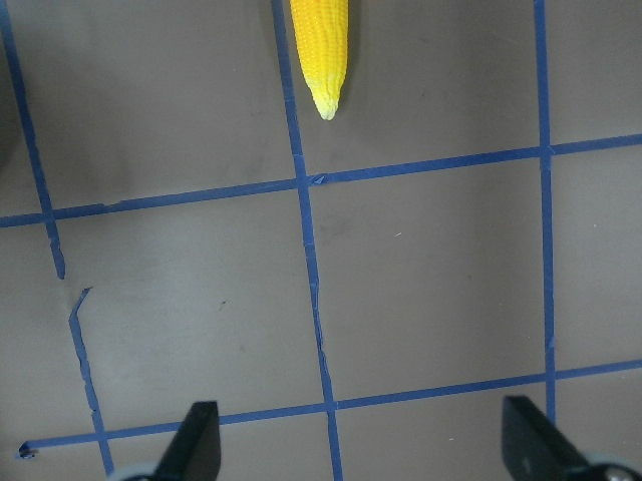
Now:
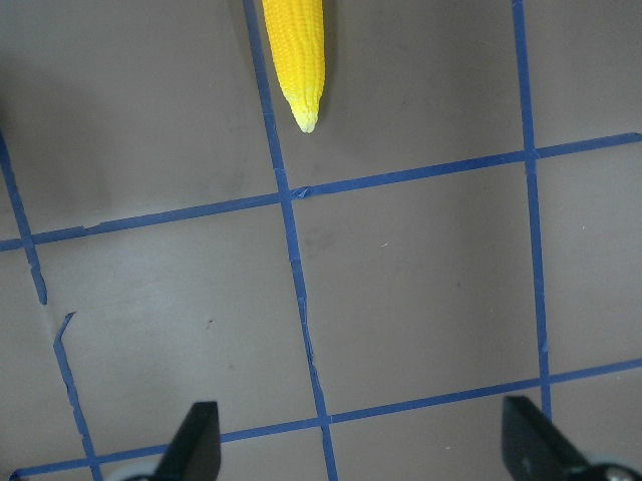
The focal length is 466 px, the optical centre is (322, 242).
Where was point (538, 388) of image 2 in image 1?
[543, 383]
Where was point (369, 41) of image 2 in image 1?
[392, 32]
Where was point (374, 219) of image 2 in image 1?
[389, 209]
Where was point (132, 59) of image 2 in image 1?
[159, 41]
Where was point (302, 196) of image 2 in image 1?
[319, 183]
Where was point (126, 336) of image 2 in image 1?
[140, 313]
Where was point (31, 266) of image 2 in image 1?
[51, 240]
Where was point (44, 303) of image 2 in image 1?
[62, 277]
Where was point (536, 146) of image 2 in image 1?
[551, 143]
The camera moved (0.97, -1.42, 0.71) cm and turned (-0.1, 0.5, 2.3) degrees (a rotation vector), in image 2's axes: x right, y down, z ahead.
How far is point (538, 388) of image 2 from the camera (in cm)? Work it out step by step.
Match in image 1: (543, 383)
Lens distortion: small
Corrected for the turn = (543, 383) rotated by (0.1, -0.5, -2.3) degrees = (543, 373)
Parallax in y = 373 - 388 = -15 px
Pixels from centre = 373 - 242 = 131 px
Depth = (focal length * move down - pixels from centre * move ahead) / parallax = (466 * (-1.42) - 131 * 0.71) / (-15) = (-661.72 - 93.01) / (-15) = -754.73 / (-15) = 50.3 cm
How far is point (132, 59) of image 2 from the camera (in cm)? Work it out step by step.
Match in image 1: (159, 41)
Lens distortion: small
Corrected for the turn = (159, 41) rotated by (0.1, -0.5, -2.3) degrees = (146, 46)
Parallax in x = 146 - 132 = 14 px
Pixels from centre = 146 - 322 = -176 px
Depth = (focal length * move right - pixels from centre * move ahead) / parallax = (466 * 0.97 - (-176) * 0.71) / 14 = (452.02 - (-124.96)) / 14 = 576.98 / 14 = 41.2 cm
